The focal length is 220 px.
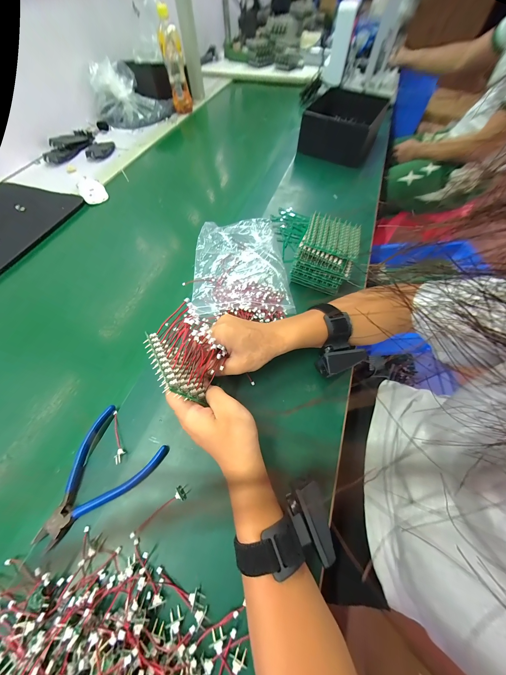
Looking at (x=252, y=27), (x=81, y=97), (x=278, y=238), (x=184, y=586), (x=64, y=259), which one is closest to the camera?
(x=184, y=586)

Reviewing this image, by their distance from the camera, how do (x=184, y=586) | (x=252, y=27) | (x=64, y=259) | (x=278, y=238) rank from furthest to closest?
(x=252, y=27) > (x=64, y=259) > (x=278, y=238) > (x=184, y=586)

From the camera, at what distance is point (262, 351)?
27.0 cm

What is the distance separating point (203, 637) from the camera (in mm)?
199

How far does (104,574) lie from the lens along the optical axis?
0.718ft

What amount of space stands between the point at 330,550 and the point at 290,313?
298 millimetres

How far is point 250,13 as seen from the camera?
1.018m

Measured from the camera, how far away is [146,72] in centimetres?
74.1

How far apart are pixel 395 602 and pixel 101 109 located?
1.496 meters

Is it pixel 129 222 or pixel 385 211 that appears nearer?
pixel 129 222

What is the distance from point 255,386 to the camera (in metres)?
0.314

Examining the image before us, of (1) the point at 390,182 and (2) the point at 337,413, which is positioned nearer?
(2) the point at 337,413

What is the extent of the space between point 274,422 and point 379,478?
25.2 centimetres

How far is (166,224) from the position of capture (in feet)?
2.335

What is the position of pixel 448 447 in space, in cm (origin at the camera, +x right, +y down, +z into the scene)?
(29.5, 16.6, 32.9)

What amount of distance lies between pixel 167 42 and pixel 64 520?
1.236m

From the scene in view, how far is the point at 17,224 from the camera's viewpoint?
0.522 metres

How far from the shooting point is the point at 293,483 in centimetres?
24.8

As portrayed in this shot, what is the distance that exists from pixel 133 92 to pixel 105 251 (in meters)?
0.642

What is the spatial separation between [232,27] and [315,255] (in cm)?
156.2

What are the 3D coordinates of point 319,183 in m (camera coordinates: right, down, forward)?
(0.238, -0.549, 0.778)

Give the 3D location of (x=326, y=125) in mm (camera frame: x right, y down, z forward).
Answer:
(207, -599, 616)
